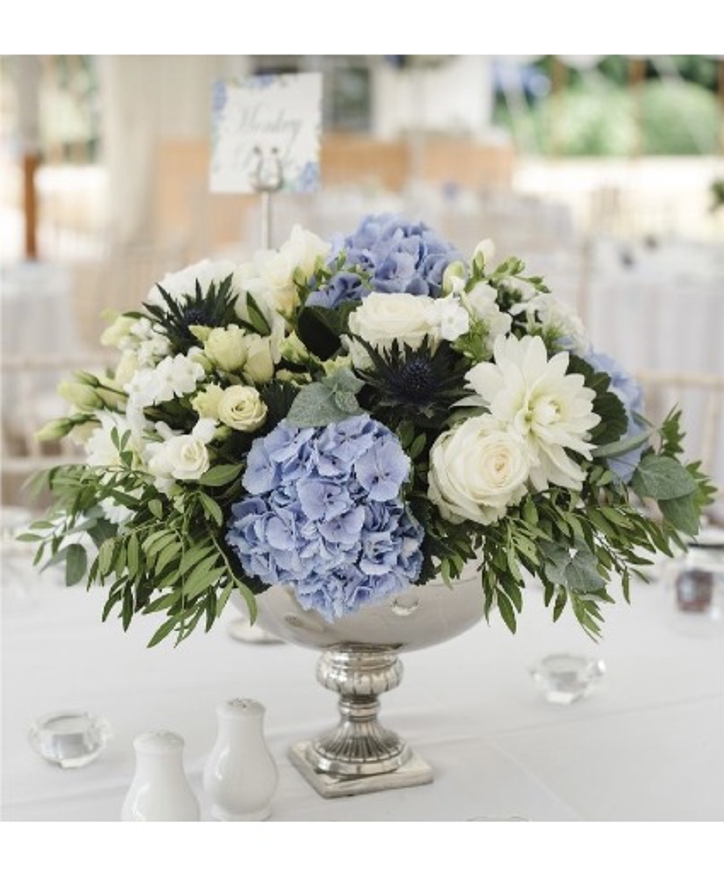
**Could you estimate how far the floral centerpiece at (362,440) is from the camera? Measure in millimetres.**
About 1422 millimetres.

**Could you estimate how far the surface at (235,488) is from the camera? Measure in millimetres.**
About 1460 millimetres.

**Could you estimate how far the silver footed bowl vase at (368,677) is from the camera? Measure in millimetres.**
About 1605 millimetres.

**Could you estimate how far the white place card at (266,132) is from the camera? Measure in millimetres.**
About 1961 millimetres.

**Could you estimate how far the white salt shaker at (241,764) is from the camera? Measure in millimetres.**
About 1507 millimetres.

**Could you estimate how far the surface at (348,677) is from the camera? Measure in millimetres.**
About 1603 millimetres.

